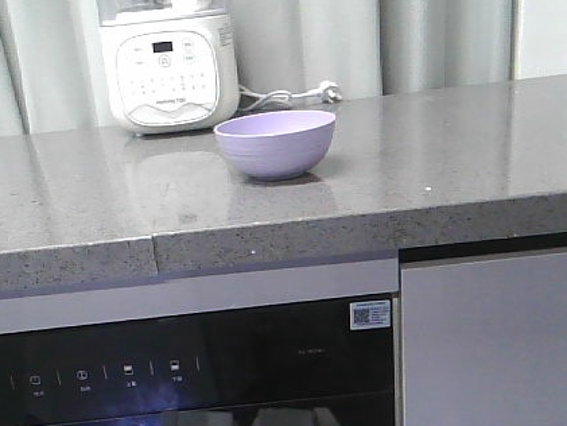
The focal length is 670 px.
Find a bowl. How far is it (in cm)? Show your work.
Location: (276, 144)
Opposite edges: (218, 145), (329, 145)
Size in the image = 329 − 218 = 111 px
Real size ≈ 11.8 cm
Depth = focal length × real size ÷ size in the image = 670 × 11.8 ÷ 111 = 71.2 cm
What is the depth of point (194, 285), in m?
0.641
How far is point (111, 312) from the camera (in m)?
0.652
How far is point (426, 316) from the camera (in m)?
0.654
